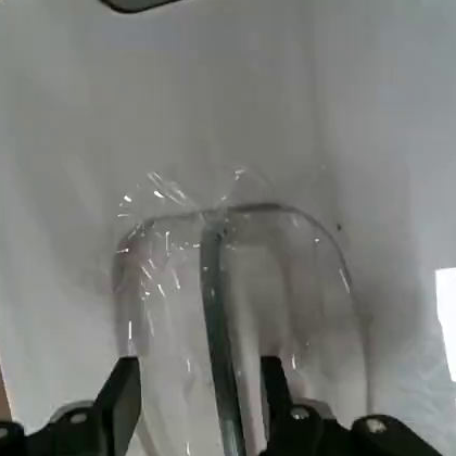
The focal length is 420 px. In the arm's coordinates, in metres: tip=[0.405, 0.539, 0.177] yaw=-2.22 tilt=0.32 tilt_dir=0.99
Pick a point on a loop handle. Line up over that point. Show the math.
Loop handle: at (222, 355)
Spot straight below the gripper: (221, 348)
Offset right in the picture: about 0.000 m
Offset up in the picture: about -0.004 m
Picture right, in the arm's axes = (cos(yaw), sin(yaw)) = (cos(-2.22), sin(-2.22)) = (-0.605, -0.797)
Picture up, in the arm's axes = (-sin(yaw), cos(yaw)) = (0.797, -0.605)
Move = offset right * picture right + offset up * picture up = 0.000 * (-0.605, -0.797) + (-0.004) * (0.797, -0.605) = (-0.003, 0.002) m
Goal = tip + move = (0.405, 0.539) + (-0.003, 0.002) = (0.402, 0.541) m
Distance to move = sqrt((-0.003)^2 + 0.002^2) = 0.004 m
Lined up before moving (within 0.02 m)? 0.004 < 0.02, so yes
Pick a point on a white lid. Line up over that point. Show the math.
White lid: at (62, 203)
Spot straight below the gripper: (221, 348)
Offset right in the picture: about -0.079 m
Offset up in the picture: about 0.059 m
Picture right, in the arm's axes = (cos(yaw), sin(yaw)) = (cos(-2.22), sin(-2.22)) = (-0.605, -0.797)
Picture up, in the arm's axes = (-sin(yaw), cos(yaw)) = (0.797, -0.605)
Move = offset right * picture right + offset up * picture up = -0.079 * (-0.605, -0.797) + 0.059 * (0.797, -0.605) = (0.095, 0.027) m
Goal = tip + move = (0.405, 0.539) + (0.095, 0.027) = (0.500, 0.566) m
Distance to move = sqrt(0.095^2 + 0.027^2) = 0.099 m
Lined up before moving (within 0.02 m)? 0.099 >= 0.02, so no
